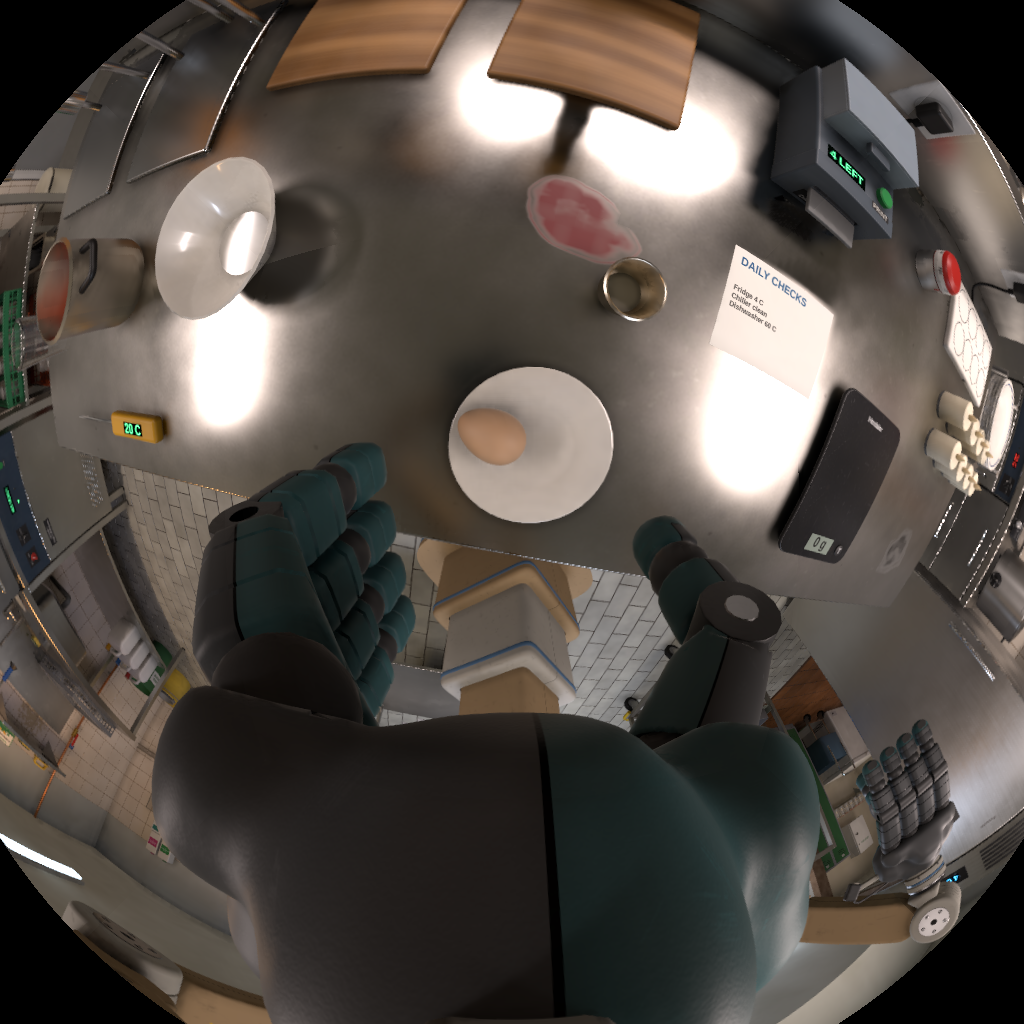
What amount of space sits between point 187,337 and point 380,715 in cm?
180.6

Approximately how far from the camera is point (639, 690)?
2.010 meters

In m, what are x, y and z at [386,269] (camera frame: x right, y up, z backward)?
(-0.101, 0.196, -0.239)

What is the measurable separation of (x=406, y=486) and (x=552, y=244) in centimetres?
24.9

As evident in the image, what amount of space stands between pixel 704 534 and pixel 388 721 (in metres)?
2.517

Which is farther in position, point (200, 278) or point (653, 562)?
point (200, 278)

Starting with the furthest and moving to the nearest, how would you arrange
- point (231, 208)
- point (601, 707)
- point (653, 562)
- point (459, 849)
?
1. point (601, 707)
2. point (231, 208)
3. point (653, 562)
4. point (459, 849)

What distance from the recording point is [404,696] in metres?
1.549

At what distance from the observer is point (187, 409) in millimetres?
278

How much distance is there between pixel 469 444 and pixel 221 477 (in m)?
0.298

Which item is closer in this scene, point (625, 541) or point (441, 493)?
point (441, 493)

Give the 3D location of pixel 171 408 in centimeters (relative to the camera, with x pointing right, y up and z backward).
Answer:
(-38.5, 11.7, -27.4)

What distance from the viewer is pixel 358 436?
0.308m

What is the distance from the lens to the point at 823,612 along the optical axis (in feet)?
4.593

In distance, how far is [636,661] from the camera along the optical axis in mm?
1854

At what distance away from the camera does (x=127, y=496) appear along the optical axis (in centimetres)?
126.6

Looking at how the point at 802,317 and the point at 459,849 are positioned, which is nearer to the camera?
the point at 459,849

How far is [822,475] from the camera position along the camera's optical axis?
1.035ft

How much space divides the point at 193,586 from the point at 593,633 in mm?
2313

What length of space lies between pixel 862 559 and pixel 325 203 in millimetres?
844

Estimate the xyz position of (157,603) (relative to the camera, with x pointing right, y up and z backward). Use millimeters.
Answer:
(-2507, -647, -1661)

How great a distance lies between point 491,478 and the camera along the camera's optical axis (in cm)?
32.1

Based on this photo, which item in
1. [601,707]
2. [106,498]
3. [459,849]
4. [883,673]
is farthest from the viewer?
[601,707]
